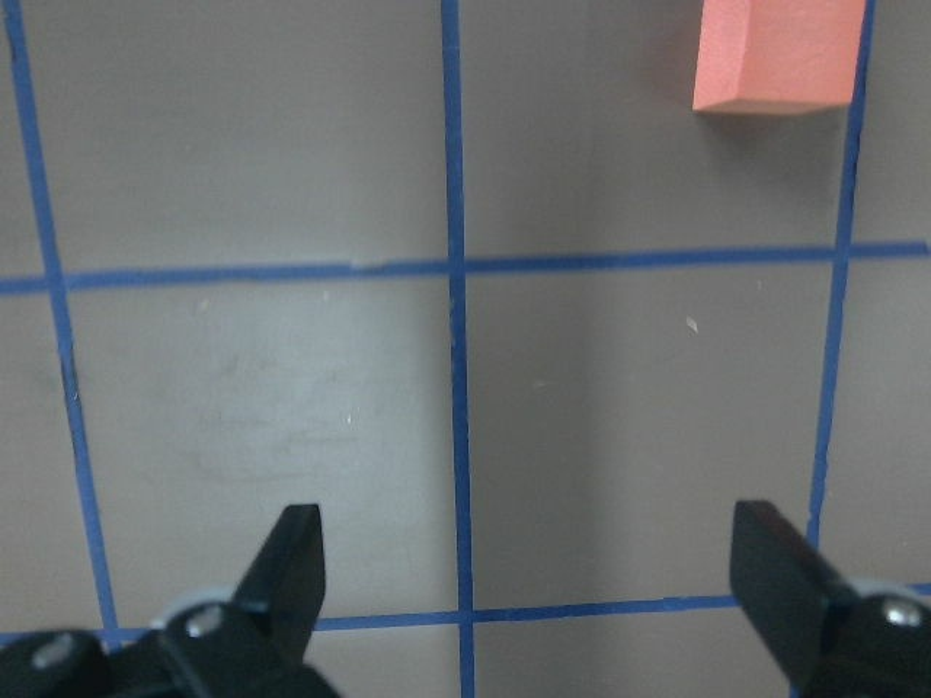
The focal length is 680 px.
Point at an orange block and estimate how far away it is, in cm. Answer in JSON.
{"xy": [774, 57], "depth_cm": 31.7}
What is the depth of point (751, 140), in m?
0.385
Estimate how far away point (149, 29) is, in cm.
35.5
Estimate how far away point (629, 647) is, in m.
0.464
